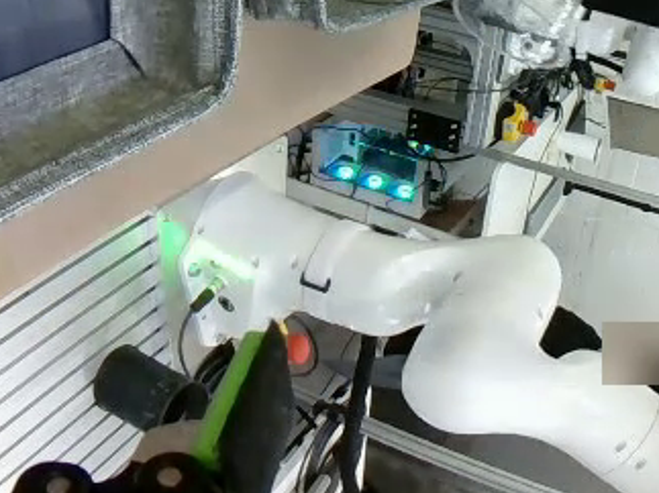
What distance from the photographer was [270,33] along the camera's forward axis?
23.58 inches

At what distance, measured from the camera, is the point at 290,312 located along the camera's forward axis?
84.0cm

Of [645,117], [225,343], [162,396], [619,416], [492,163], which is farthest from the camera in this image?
[645,117]

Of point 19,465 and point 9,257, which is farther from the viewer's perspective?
point 19,465

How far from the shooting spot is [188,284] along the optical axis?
84.1 centimetres

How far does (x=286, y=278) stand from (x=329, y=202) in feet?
4.67

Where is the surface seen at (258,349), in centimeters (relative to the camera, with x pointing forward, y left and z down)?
(13.6, 1.3, 1.9)

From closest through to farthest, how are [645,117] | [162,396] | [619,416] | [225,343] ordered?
1. [619,416]
2. [162,396]
3. [225,343]
4. [645,117]

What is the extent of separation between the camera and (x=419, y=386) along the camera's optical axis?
0.68m

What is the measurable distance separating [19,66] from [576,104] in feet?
7.78

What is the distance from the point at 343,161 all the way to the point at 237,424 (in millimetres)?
2461

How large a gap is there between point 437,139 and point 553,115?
1.679 feet

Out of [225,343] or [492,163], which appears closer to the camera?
[225,343]

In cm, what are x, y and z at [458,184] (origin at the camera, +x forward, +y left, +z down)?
(220.6, -38.6, -18.6)

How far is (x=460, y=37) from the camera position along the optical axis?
67.45 inches

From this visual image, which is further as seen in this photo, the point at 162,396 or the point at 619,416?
the point at 162,396

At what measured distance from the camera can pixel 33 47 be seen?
1.281ft

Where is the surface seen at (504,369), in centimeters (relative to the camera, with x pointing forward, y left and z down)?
(65.9, -15.7, 11.5)

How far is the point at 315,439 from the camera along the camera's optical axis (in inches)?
43.63

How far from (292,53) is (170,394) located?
0.37 m

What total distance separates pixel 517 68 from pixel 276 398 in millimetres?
1761

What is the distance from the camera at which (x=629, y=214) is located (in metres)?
3.32

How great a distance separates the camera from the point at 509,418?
67.0 cm
